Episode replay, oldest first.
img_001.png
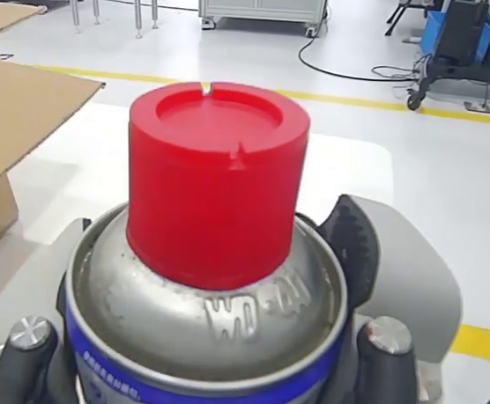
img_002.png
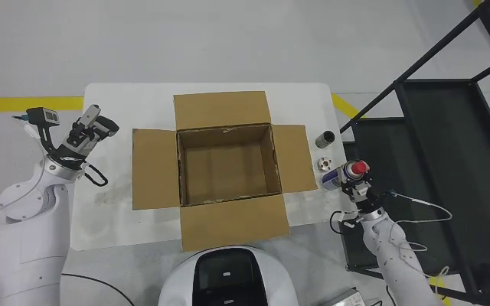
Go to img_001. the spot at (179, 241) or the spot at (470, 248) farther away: The spot at (470, 248)
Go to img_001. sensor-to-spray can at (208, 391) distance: 0.071 meters
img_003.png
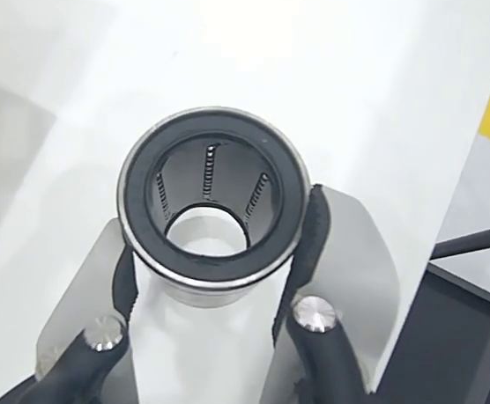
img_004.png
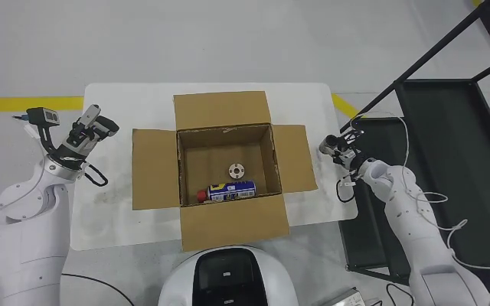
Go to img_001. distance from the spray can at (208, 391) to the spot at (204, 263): 0.023 meters
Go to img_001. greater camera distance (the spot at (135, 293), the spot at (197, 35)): The spot at (197, 35)
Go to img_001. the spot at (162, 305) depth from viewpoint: 0.077 meters
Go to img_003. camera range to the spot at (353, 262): 0.099 meters
